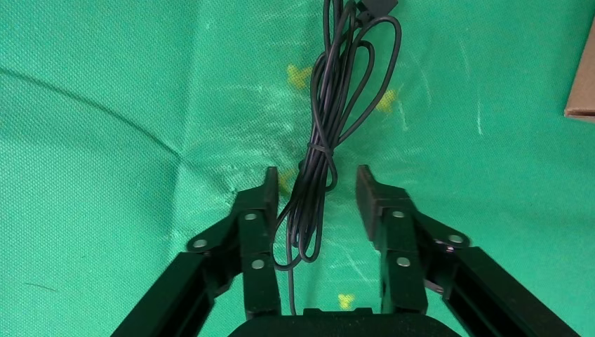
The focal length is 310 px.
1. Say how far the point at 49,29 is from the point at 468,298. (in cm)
20.8 cm
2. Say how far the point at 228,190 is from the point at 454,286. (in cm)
12.5 cm
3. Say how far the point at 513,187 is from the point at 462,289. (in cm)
16.2 cm
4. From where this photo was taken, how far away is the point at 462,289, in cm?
9.7 cm
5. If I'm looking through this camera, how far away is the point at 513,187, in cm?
21.9 cm
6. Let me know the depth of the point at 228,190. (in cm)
18.0 cm
